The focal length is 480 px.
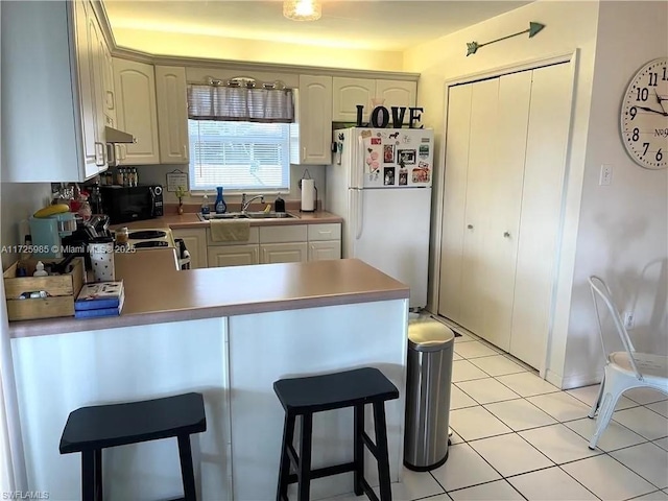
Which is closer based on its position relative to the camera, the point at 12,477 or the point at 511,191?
the point at 12,477

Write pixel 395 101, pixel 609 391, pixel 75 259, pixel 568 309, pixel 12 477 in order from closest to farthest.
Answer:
pixel 12 477
pixel 75 259
pixel 609 391
pixel 568 309
pixel 395 101

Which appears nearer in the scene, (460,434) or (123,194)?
(460,434)

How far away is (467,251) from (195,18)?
269cm

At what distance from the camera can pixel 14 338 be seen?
1520 mm

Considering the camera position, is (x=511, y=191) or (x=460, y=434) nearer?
(x=460, y=434)

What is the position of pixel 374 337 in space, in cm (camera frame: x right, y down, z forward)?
(16, 35, 196)

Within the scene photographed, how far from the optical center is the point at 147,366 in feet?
5.54

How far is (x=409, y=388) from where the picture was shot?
2168 mm

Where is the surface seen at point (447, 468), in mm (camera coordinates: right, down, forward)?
(531, 1020, 2266)

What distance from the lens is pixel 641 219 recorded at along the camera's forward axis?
2941 mm

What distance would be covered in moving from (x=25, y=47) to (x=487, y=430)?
2.60m

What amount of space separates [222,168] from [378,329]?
9.69 ft

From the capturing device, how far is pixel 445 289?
4.20 m

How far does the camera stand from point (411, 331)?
225 cm

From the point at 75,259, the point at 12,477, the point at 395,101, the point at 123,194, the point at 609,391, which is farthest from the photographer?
the point at 395,101

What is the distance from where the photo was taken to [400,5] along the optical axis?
317 centimetres

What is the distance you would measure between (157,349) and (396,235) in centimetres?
270

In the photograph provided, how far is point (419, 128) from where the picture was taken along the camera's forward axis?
3980 mm

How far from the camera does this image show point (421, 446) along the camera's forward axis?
7.26ft

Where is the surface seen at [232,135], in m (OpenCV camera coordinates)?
(-0.93, -1.05, 4.41)

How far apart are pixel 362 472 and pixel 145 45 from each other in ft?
11.8

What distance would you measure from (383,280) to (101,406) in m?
1.15
